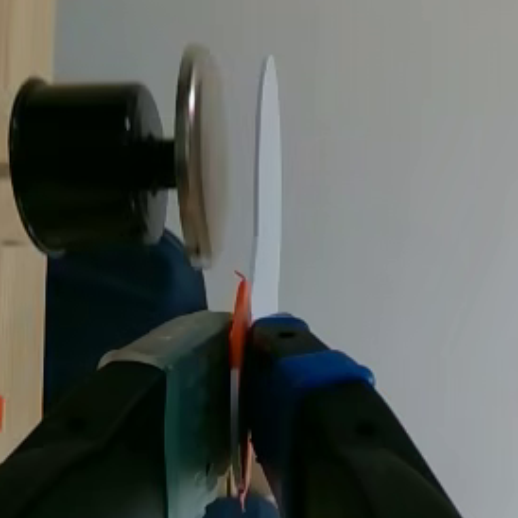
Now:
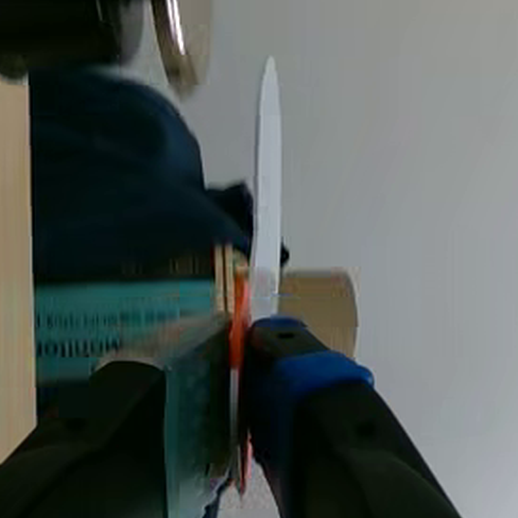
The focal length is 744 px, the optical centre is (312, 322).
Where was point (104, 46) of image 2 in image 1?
[133, 227]
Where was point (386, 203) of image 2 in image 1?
[383, 331]
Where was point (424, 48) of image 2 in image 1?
[416, 187]
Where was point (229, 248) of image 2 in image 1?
hidden
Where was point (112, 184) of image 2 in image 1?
[121, 318]
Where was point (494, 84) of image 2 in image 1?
[483, 219]
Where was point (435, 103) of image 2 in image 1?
[428, 237]
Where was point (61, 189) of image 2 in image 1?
[72, 324]
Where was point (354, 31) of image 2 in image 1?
[350, 172]
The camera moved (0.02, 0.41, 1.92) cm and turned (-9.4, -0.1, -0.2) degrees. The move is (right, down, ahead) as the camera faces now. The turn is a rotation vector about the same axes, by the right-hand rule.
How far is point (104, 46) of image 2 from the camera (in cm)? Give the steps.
Same point in image 1: (133, 227)
Lens distortion: small
With the camera's turn undone = (133, 227) rotated by (9.4, 0.1, 0.2) degrees = (129, 99)
Disparity in y = 99 - 46 = 53 px
Pixels from centre = 99 - 322 = -223 px
Depth = (focal length × move down - pixels from centre × move ahead) / disparity = (744 × 0.41 - (-223) × 1.92) / 53 = (305.04 - (-428.16)) / 53 = 733.2 / 53 = 13.8 cm
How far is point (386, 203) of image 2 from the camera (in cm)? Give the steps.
Same point in image 1: (383, 331)
Lens distortion: small
With the camera's turn undone = (383, 331) rotated by (9.4, 0.1, 0.2) degrees = (385, 208)
Disparity in y = 208 - 203 = 5 px, too small to triangulate
Depth ≈ 95.0 cm
